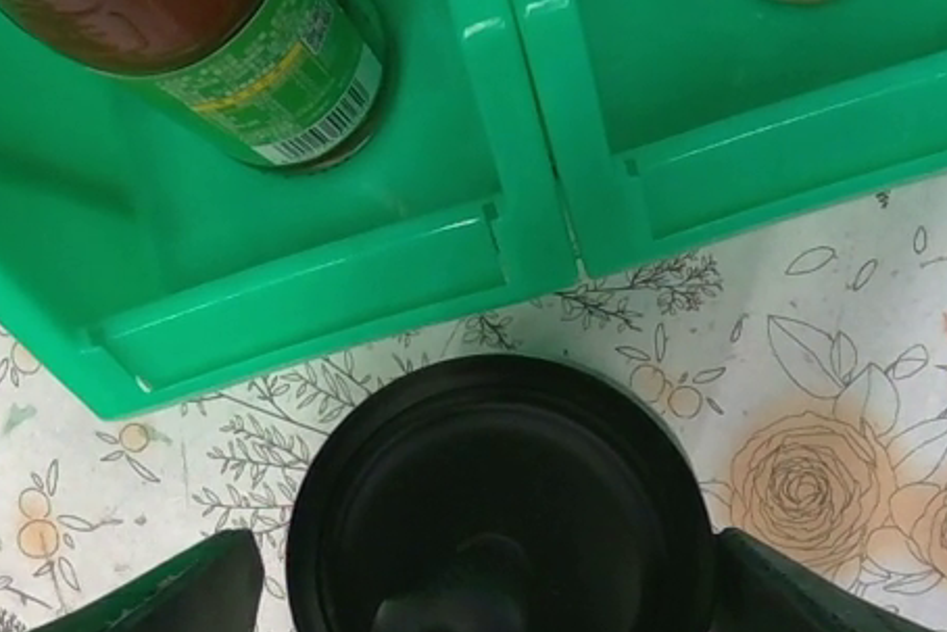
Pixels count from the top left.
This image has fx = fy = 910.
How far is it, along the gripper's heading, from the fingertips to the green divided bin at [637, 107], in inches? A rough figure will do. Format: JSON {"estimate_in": 5}
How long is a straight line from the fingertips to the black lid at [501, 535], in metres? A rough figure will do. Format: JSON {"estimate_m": 0.03}
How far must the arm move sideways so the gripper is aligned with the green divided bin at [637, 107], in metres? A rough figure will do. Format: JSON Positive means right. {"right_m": 0.04}
